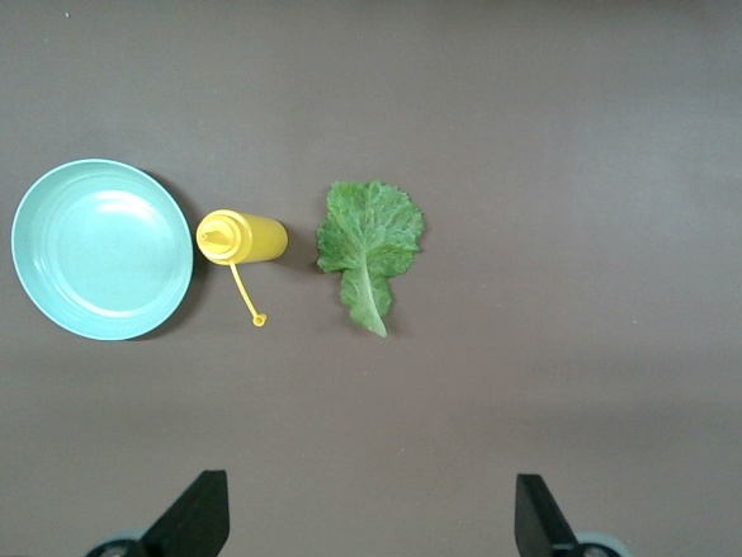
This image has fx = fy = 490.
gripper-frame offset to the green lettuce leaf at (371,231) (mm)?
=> left 27 millimetres; up 98 millimetres; forward 391 millimetres
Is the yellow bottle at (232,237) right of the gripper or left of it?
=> left
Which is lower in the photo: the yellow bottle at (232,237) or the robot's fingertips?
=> the robot's fingertips
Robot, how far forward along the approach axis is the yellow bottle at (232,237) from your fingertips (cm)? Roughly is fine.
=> 26 centimetres
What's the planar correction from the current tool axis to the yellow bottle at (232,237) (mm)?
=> left 134 millimetres; up 88 millimetres
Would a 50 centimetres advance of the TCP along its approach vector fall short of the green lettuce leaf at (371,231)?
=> no
